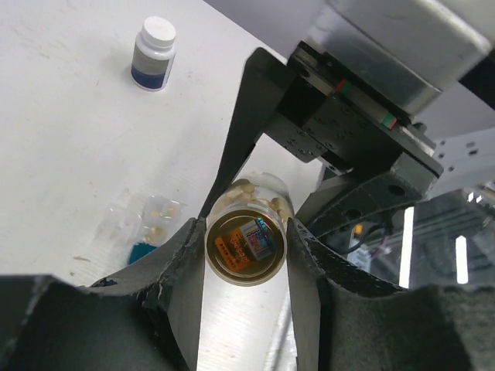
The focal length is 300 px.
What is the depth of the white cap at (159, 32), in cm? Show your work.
Actual span ≈ 3.8 cm
Edge pixels: (142, 28), (175, 36)
Span in the image = sqrt((175 - 142)^2 + (36 - 28)^2) = 34 px
Depth = focal length * actual span / span in the image = 300 * 3.8 / 34 = 33.5 cm
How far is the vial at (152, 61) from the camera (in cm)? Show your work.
Actual span ≈ 9.3 cm
Edge pixels: (148, 90), (160, 17)
Span in the image = sqrt((160 - 148)^2 + (90 - 17)^2) = 74 px
Depth = focal length * actual span / span in the image = 300 * 9.3 / 74 = 37.7 cm
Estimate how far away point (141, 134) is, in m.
0.392
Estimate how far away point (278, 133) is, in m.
0.204
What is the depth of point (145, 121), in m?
0.401
